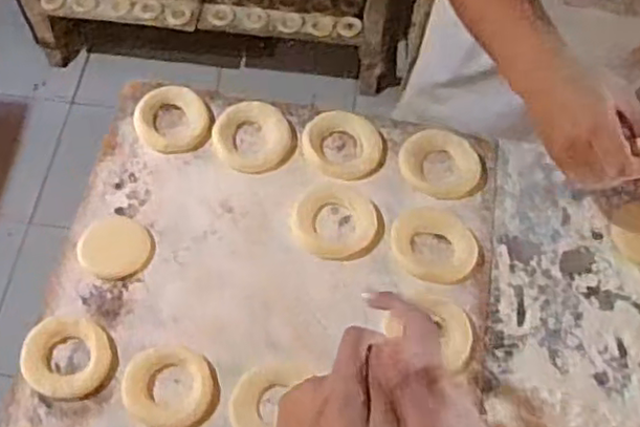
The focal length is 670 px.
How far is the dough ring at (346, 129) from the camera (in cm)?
72.8
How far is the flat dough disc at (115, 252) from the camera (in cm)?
67.0
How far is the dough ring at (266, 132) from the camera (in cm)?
73.1
